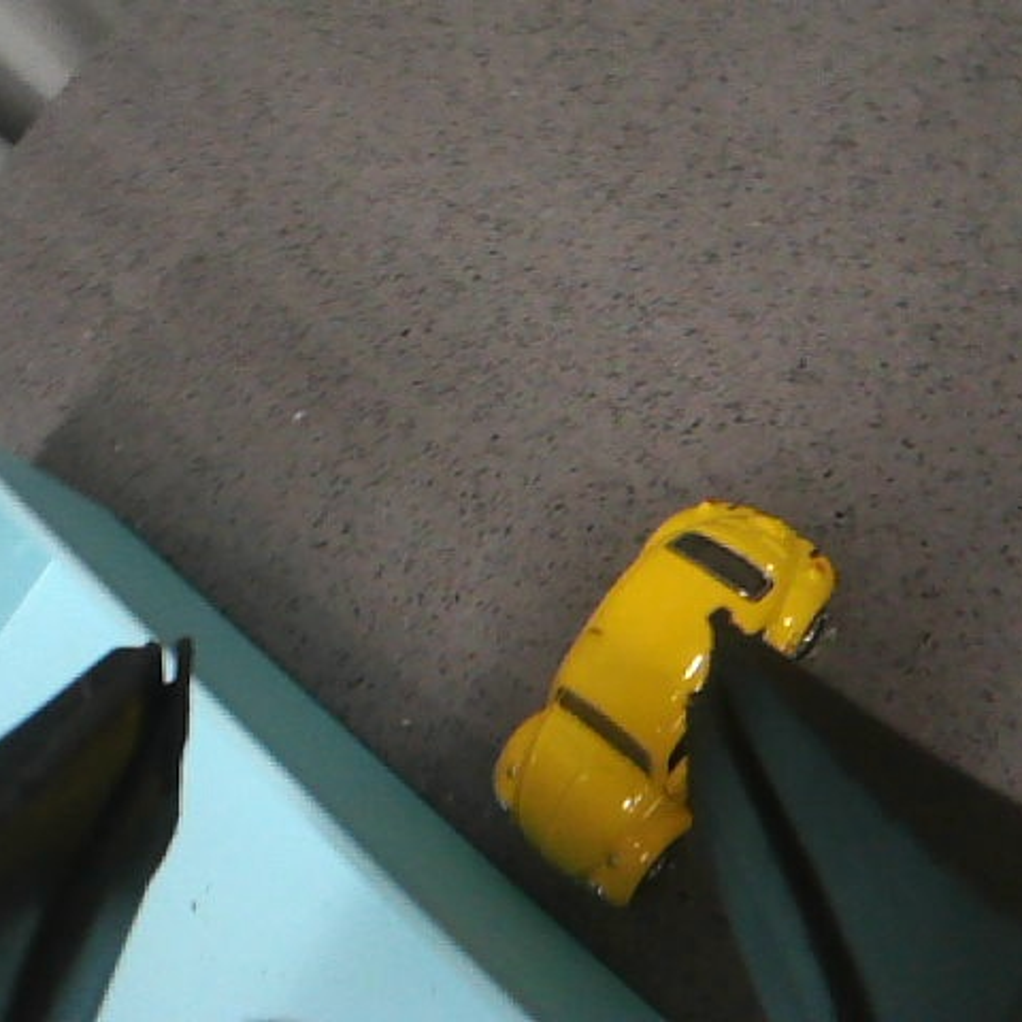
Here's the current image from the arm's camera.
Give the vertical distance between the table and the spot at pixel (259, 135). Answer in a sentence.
It's 0.000m up.
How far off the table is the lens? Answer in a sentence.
The camera is at 0.286m.
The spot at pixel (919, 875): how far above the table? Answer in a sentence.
It's 0.203m up.
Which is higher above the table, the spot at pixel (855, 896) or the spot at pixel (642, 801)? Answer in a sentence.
It's the spot at pixel (855, 896).
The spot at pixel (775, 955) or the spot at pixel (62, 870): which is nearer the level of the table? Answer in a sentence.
The spot at pixel (775, 955) is lower.
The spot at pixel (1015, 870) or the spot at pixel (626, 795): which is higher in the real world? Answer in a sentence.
The spot at pixel (1015, 870) is higher.
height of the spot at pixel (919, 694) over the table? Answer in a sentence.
It's 0.000m up.
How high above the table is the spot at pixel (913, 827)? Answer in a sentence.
It's 0.201m up.
